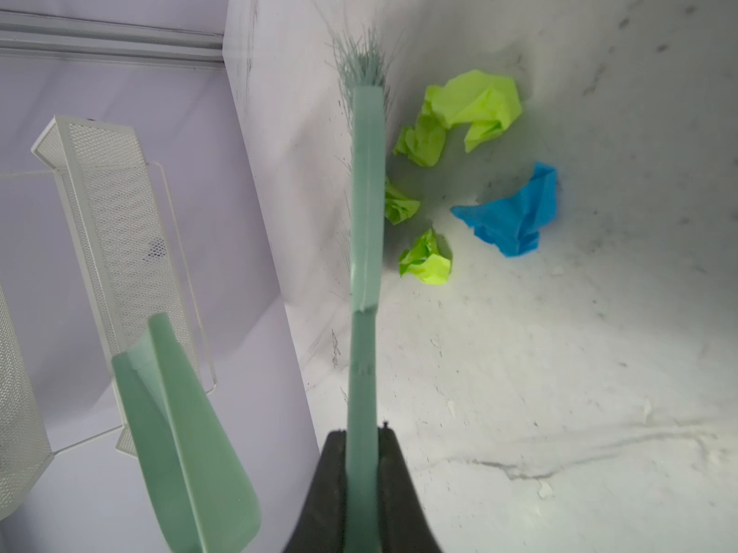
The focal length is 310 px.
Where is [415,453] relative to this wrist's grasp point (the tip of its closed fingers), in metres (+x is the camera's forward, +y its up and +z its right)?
(0.145, -0.077, 0.039)

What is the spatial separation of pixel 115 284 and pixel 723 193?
398mm

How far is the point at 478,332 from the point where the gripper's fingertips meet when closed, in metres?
0.089

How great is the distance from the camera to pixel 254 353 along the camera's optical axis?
0.512 m

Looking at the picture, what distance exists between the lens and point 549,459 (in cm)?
14.1

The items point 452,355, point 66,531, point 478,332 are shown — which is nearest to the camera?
point 478,332

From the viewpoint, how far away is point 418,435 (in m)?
0.231

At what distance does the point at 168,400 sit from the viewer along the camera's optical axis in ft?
0.446

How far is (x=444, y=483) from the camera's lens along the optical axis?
216 mm

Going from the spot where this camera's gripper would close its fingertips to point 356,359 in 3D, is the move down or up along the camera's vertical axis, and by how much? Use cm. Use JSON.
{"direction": "up", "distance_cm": 2.6}

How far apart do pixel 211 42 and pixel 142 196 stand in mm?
282

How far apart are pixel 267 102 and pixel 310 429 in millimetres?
490

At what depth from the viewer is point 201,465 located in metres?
0.138

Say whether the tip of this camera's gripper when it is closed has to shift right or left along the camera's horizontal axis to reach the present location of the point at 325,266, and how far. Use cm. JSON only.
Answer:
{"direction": "left", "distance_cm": 3.9}

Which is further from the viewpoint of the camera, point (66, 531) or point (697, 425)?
point (66, 531)

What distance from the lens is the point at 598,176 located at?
0.100 m

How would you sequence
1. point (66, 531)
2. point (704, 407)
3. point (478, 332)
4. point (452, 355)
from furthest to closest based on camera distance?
1. point (66, 531)
2. point (452, 355)
3. point (478, 332)
4. point (704, 407)

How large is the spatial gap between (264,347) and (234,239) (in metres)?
0.173

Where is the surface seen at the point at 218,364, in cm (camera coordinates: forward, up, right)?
(48.4, -12.8, -23.6)

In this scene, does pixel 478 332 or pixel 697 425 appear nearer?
pixel 697 425

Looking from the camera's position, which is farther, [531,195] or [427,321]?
[427,321]

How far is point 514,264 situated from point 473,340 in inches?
1.85

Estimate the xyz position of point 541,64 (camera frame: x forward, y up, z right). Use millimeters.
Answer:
(106, 67, 58)

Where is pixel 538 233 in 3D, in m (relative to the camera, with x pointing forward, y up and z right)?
(0.120, 0.015, 0.064)

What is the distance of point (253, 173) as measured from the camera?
1.494 feet

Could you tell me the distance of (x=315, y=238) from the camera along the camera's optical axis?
31.2cm

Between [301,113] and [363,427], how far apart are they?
263mm
